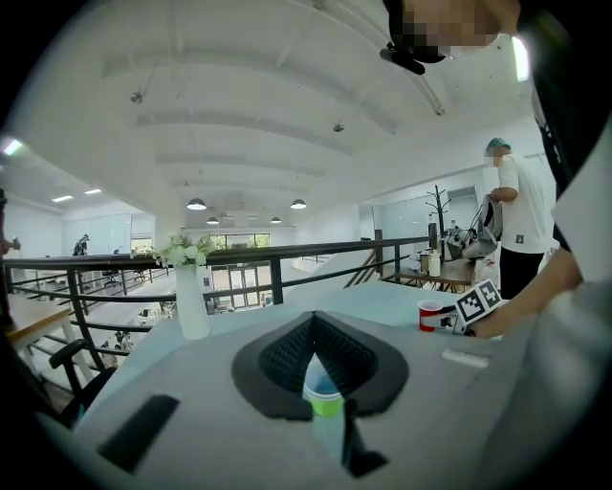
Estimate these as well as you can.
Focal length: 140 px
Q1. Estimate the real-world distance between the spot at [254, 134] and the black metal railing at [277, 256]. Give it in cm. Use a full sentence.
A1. The spot at [254, 134] and the black metal railing at [277, 256] are 371.7 cm apart.

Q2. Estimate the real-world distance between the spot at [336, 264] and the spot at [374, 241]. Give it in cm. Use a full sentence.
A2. The spot at [336, 264] and the spot at [374, 241] are 179.2 cm apart.

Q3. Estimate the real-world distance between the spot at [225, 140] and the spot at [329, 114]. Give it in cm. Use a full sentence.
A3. The spot at [225, 140] and the spot at [329, 114] are 266.4 cm apart.

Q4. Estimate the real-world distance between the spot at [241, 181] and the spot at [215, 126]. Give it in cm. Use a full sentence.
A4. The spot at [241, 181] and the spot at [215, 126] are 249.8 cm apart.

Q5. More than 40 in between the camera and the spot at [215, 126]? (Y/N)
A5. Y.

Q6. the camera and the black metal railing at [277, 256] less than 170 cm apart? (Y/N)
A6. Y.

